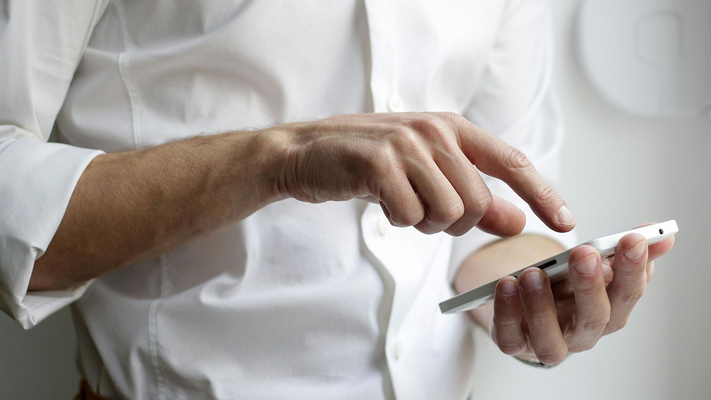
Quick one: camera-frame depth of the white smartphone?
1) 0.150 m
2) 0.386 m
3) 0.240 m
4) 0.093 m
2
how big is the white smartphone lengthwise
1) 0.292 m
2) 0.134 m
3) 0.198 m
2
